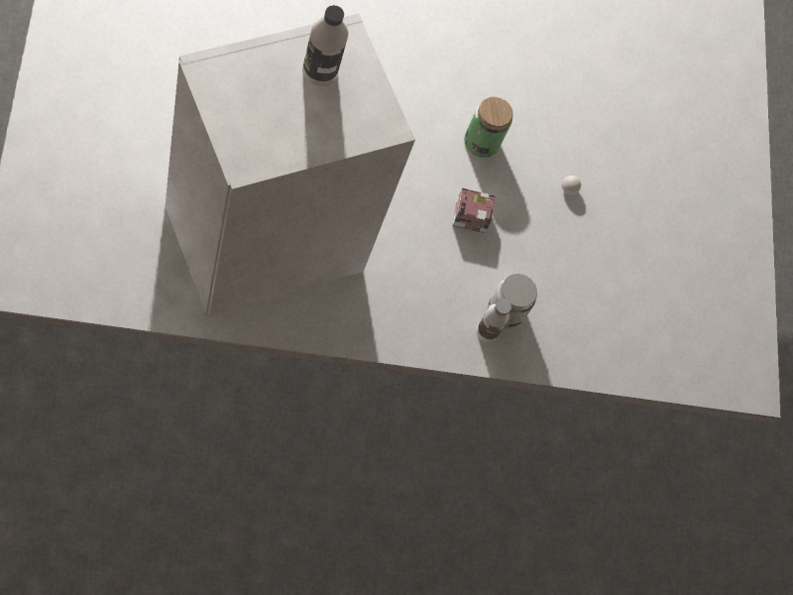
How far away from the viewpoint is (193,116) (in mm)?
2422

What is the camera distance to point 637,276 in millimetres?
3007

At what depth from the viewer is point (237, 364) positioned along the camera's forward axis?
3702 mm

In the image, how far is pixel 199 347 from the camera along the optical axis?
3.702 meters

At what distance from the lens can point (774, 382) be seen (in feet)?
9.734

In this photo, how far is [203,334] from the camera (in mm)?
2782

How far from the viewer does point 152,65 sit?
2995mm

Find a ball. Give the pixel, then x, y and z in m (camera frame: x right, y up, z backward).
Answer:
[571,184], at (0.357, 0.230, -3.022)

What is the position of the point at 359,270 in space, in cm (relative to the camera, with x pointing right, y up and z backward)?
(-7.2, 5.3, -288.1)

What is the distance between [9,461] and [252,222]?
1326mm

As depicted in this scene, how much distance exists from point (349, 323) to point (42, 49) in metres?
0.835

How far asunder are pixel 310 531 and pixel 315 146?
1427 mm

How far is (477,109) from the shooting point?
116.84 inches

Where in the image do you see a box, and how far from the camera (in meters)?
[473,210], 2.934 meters

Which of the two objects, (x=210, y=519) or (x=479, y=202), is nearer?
(x=479, y=202)

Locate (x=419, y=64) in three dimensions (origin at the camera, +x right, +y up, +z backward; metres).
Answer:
(0.049, 0.490, -3.115)

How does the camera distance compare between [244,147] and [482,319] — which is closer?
[244,147]

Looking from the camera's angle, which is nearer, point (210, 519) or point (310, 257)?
point (310, 257)

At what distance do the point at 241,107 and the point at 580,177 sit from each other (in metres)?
0.934
